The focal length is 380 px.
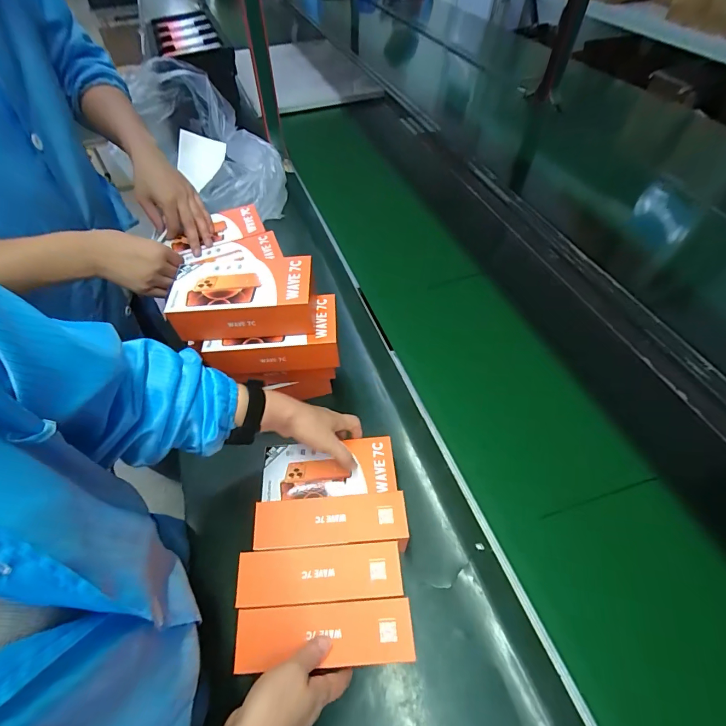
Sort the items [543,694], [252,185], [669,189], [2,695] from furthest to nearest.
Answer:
[669,189] > [252,185] > [543,694] > [2,695]

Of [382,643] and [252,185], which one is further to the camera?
[252,185]

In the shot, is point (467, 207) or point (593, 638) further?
point (467, 207)

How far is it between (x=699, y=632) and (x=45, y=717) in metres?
0.790

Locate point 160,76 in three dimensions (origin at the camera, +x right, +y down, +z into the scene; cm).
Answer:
(-58.4, -81.2, 111.8)

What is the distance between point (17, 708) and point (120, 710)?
78mm

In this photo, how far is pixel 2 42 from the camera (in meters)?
0.497

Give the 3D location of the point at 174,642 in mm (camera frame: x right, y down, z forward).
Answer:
(-139, 205, 256)

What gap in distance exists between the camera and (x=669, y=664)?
0.545m

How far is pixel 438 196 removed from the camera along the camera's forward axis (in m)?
1.274

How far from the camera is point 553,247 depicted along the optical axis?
90.0 centimetres

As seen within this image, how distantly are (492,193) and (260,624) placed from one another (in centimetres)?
112.1

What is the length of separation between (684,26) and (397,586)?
8.857 feet

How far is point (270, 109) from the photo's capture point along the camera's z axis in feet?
4.424

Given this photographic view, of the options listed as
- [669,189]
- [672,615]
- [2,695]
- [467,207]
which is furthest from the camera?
[669,189]

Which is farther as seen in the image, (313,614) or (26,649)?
(313,614)

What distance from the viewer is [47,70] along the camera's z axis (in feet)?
1.875

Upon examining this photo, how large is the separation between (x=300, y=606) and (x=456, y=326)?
64.9 centimetres

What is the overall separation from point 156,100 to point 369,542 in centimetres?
133.4

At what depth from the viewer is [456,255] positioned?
1.262 m

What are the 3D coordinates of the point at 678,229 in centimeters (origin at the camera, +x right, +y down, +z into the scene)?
(149.3, -63.0, 192.6)

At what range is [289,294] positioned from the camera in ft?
1.552

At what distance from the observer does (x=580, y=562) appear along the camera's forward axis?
62.9 cm
